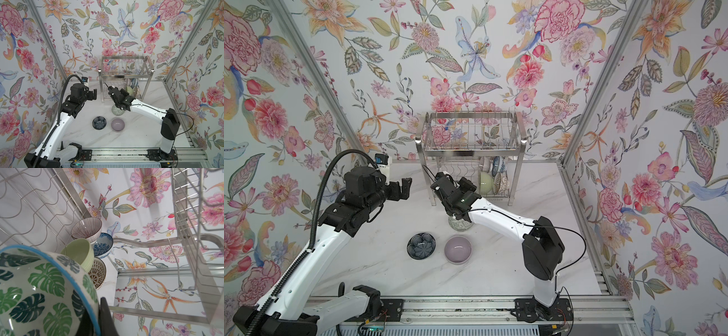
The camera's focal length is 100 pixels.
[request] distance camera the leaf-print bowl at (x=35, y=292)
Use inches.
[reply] 4.6 in from the camera.
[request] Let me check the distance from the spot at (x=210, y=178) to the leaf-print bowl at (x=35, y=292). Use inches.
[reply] Best guess: 20.6 in.
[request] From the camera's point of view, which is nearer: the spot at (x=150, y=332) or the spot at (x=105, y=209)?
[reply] The spot at (x=105, y=209) sits closer.
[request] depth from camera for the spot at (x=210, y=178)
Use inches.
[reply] I'd say 13.8 in.
